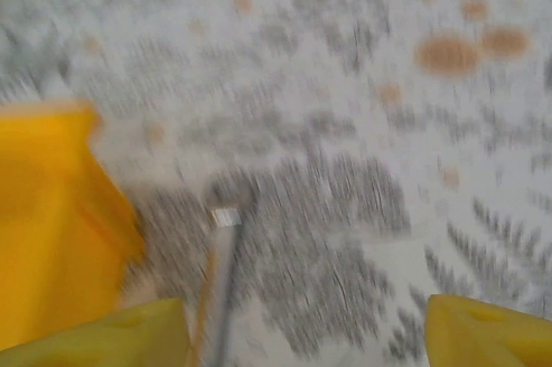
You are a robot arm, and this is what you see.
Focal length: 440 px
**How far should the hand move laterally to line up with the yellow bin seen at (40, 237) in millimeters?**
left 86

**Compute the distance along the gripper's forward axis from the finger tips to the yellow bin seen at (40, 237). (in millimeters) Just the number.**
47

